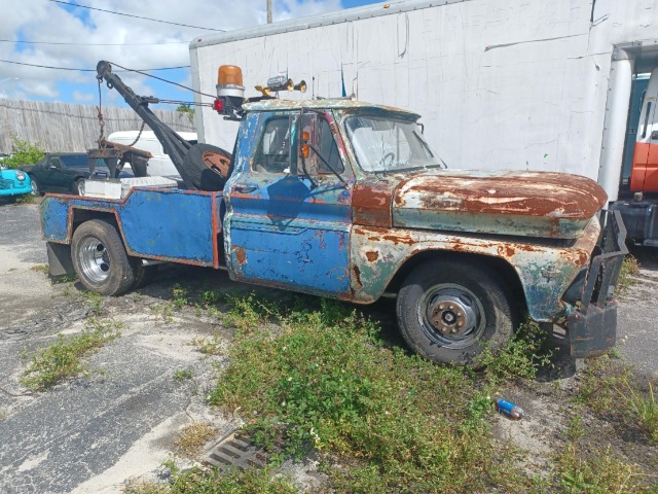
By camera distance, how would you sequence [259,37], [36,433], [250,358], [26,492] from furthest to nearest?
1. [259,37]
2. [250,358]
3. [36,433]
4. [26,492]

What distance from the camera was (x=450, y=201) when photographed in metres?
3.59

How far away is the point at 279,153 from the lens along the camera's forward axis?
4430 mm

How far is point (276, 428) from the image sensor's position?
3.07 meters

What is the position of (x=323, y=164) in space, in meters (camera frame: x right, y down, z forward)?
(-0.05, -0.67, 4.10)

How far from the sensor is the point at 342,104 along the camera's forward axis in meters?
4.20

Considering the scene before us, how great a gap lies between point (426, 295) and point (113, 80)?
16.1ft

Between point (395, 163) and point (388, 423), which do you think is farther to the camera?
point (395, 163)

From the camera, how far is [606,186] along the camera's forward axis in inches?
240

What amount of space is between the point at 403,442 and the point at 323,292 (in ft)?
5.40

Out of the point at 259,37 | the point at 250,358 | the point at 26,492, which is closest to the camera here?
the point at 26,492

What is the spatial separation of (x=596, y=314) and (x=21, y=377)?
13.8 feet

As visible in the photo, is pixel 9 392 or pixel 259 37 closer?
pixel 9 392

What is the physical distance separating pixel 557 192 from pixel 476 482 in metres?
1.90

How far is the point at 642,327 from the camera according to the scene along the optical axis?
4773mm

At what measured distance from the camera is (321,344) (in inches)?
153

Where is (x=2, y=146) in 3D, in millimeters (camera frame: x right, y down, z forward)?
(-11501, -3532, 17906)

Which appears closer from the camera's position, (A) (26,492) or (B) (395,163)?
(A) (26,492)

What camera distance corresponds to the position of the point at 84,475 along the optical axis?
2.82m

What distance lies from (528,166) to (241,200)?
12.7 feet

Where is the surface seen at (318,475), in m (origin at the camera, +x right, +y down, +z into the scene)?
(-0.06, 1.25, 2.79)

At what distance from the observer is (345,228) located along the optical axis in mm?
4008

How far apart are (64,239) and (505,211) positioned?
5.04 m
